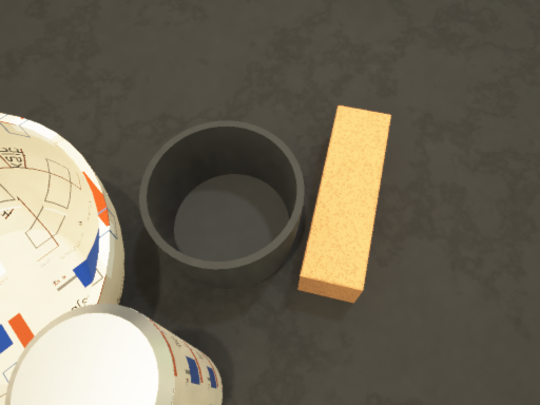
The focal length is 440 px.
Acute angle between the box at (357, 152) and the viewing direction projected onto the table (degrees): 17 degrees
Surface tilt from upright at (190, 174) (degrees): 5 degrees
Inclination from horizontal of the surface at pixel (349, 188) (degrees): 0 degrees
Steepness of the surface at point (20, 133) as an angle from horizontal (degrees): 88 degrees
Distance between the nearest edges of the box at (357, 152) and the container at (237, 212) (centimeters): 0.7 cm
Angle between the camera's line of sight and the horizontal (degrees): 65 degrees
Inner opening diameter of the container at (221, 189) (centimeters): 8.4 cm
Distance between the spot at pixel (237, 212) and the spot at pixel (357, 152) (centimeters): 8.9 cm
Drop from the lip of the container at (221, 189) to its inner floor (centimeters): 5.4 cm
